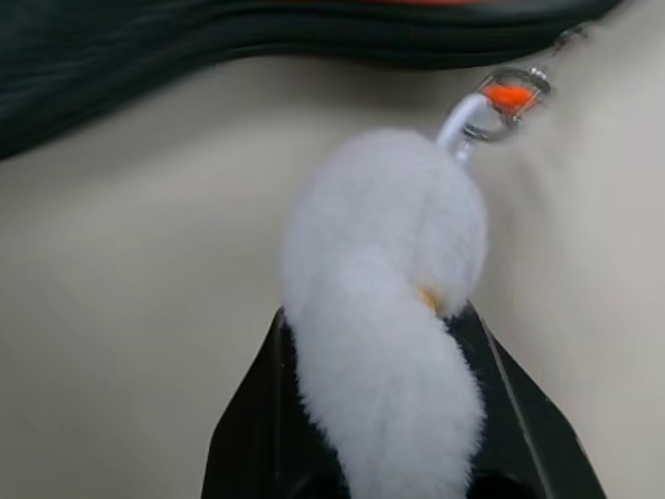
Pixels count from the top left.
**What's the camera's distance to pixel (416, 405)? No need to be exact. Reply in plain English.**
Roughly 6cm from the viewpoint.

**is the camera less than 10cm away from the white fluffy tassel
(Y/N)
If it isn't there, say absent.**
Y

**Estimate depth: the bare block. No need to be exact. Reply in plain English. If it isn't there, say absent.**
absent

